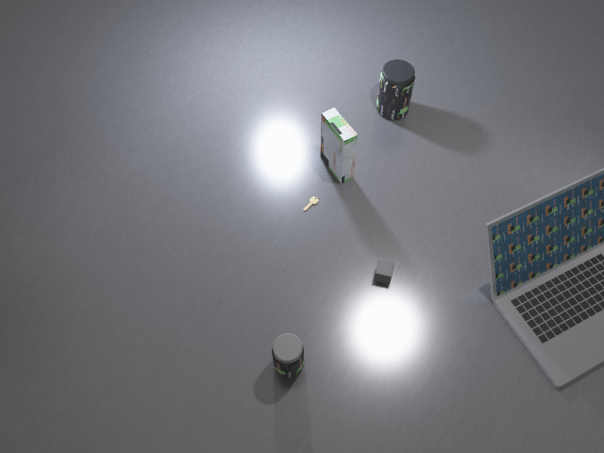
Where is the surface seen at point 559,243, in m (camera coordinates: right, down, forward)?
(0.573, 0.037, 1.276)

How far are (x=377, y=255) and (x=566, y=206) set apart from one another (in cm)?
42.6

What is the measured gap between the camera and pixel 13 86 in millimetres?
1656

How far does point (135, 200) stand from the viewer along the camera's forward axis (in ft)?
4.733

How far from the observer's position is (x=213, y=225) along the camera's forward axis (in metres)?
1.401

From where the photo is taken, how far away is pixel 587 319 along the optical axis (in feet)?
4.076

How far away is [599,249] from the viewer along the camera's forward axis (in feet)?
4.378

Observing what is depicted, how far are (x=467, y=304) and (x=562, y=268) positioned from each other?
244 millimetres

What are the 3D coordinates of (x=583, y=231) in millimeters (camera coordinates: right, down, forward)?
(638, 12, 1294)

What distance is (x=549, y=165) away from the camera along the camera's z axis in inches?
58.38

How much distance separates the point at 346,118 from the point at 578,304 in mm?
744

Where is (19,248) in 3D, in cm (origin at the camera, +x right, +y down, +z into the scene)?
(-65.3, 5.1, 137.5)

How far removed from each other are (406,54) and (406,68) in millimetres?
258

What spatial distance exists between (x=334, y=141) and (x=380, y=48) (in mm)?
506

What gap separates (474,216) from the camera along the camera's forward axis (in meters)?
1.403

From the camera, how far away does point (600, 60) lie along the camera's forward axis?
66.45 inches

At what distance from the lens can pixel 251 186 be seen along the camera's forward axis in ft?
4.792

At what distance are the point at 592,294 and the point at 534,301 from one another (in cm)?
13.4
